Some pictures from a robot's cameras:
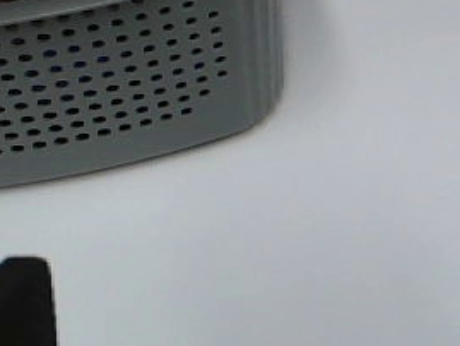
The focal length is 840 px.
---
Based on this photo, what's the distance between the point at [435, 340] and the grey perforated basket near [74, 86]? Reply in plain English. Close to 19.5 cm.
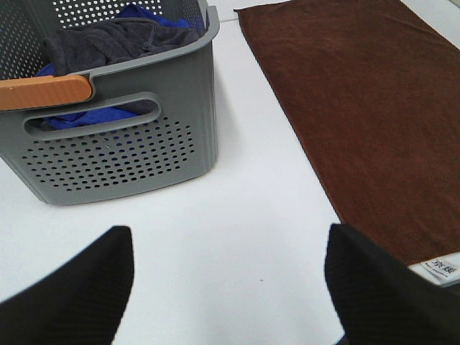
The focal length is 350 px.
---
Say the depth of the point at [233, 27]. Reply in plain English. Approximately 69.4 cm.
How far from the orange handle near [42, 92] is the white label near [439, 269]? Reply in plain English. I'd say 40.0 cm.
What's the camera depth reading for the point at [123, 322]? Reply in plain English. The depth is 34.2 cm.
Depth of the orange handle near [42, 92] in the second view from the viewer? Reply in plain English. Depth: 28.4 cm.
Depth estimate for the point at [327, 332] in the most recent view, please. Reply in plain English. The point at [327, 332] in the most recent view sits about 32.8 cm away.
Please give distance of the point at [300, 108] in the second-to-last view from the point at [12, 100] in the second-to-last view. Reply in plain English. Estimated: 15.5 cm.
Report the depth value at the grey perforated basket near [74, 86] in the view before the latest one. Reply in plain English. Close to 38.1 cm.
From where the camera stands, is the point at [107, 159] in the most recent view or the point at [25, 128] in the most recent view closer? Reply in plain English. The point at [25, 128] in the most recent view is closer.
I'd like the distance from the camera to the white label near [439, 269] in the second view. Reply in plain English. The white label near [439, 269] in the second view sits about 35.8 cm away.
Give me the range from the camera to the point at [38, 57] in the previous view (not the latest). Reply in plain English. Somewhere near 36.2 cm.
